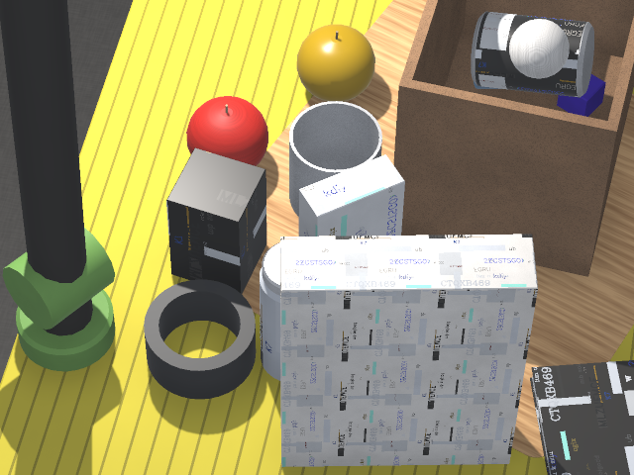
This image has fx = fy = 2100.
How far would I have to move to get from the spot at pixel (536, 231) to the ball seen at (539, 48) in a straight line, in feet? Just the number.
0.6
In terms of depth, which comes first from the camera: the can seen at (502, 69) or the spot at pixel (511, 345)?
spot at pixel (511, 345)
Of the box seen at (403, 347) and the spot at pixel (10, 309), which one is farther from the camera?
spot at pixel (10, 309)
